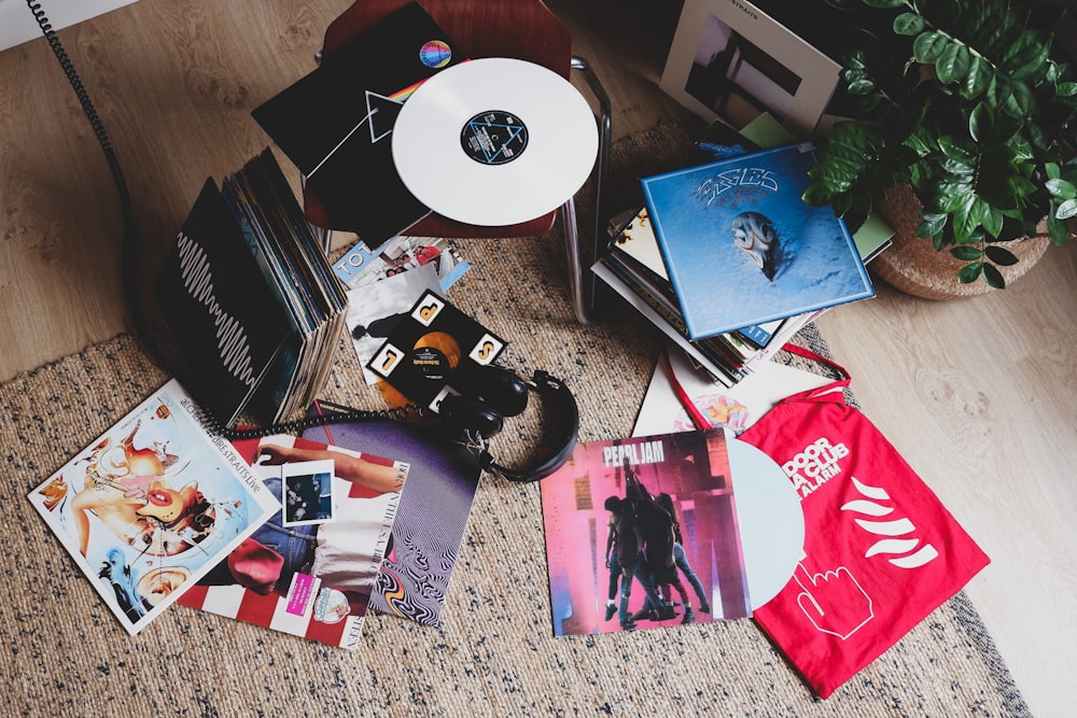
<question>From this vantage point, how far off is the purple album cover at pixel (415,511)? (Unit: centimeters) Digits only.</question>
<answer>187.0</answer>
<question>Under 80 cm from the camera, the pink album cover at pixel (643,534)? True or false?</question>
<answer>false</answer>
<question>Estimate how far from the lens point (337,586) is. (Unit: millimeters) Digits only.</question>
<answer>1839</answer>
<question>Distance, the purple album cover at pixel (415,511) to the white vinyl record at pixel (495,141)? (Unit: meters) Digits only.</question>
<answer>0.632</answer>
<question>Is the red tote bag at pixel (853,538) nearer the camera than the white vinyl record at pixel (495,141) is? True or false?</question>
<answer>false</answer>
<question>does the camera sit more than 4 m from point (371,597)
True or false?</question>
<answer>false</answer>
